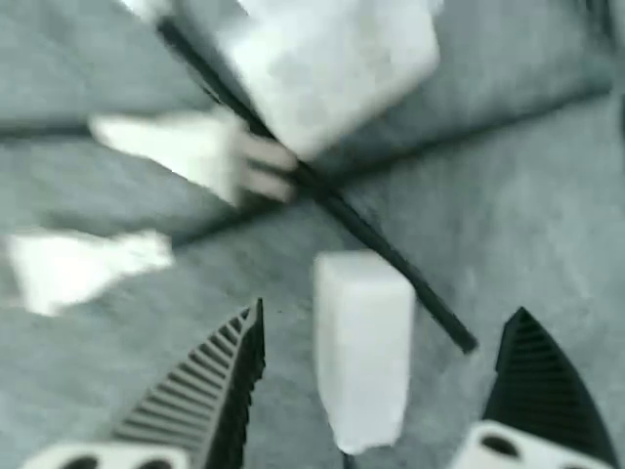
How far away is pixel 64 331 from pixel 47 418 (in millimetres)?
37

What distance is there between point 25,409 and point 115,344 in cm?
4.3

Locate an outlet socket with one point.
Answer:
(360, 362)

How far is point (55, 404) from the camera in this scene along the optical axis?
0.517 feet

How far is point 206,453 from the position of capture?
76mm

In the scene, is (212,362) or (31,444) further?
(31,444)

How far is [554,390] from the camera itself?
88mm

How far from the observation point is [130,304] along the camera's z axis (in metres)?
0.147

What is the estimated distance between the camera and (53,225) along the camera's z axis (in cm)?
13.8

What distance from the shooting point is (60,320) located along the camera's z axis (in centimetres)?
14.8

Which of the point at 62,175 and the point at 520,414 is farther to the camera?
the point at 62,175

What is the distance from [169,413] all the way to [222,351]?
0.019 metres

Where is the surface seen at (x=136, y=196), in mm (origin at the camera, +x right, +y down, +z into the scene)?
(-51, -10, 135)

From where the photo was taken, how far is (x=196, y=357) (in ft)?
0.325

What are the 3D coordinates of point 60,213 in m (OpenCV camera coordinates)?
(-0.075, -0.005, 0.136)

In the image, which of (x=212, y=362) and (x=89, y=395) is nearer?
(x=212, y=362)

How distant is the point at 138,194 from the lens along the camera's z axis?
0.135 meters
